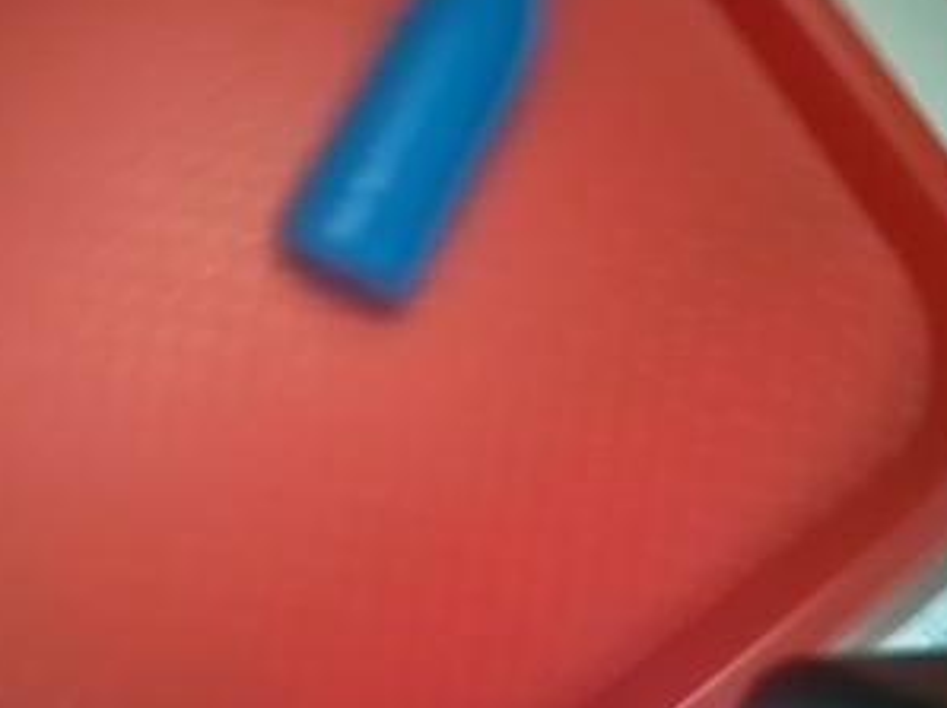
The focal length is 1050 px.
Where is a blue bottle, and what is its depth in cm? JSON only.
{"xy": [433, 90], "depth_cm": 23.1}
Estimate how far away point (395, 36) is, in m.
0.236
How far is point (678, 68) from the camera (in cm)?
25.6
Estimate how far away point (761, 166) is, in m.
0.255
